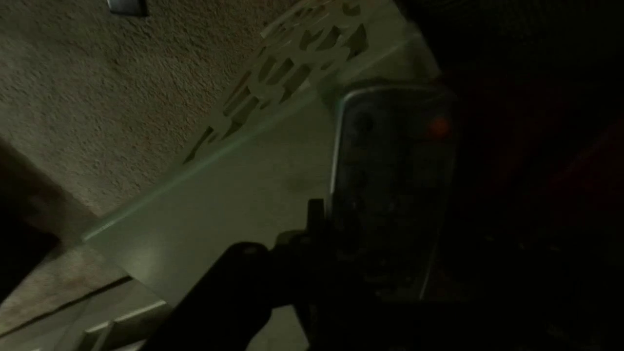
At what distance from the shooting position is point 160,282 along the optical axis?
0.275 meters

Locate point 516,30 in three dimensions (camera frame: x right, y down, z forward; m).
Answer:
(0.134, -0.097, 0.237)

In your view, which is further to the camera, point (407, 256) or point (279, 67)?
point (279, 67)

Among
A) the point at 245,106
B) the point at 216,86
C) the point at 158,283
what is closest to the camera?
the point at 158,283

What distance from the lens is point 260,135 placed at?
194mm

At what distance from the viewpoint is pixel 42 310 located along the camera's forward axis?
1.681m

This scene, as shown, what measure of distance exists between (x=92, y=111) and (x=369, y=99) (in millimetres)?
1136

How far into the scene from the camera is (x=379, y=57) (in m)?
0.167

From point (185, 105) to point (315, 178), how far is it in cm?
90.2

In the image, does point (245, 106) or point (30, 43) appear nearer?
point (245, 106)

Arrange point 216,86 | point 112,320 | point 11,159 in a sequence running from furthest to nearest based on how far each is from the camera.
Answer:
1. point 112,320
2. point 11,159
3. point 216,86

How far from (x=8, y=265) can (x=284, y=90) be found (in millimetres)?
1579

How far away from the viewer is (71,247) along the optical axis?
140.2 centimetres

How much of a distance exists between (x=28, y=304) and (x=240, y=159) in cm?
202.3

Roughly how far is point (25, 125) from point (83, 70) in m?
0.301

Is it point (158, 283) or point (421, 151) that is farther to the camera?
point (158, 283)

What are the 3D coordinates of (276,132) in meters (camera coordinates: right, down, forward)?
(-0.020, -0.024, 0.192)

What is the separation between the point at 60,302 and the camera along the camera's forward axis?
1630 millimetres

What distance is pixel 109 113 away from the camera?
103.6 cm

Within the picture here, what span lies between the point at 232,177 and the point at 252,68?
316 mm

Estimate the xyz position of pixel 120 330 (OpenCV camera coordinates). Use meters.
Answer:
(-0.772, 0.612, 1.426)

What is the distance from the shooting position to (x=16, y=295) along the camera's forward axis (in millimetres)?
1612

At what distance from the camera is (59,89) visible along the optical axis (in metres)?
0.998
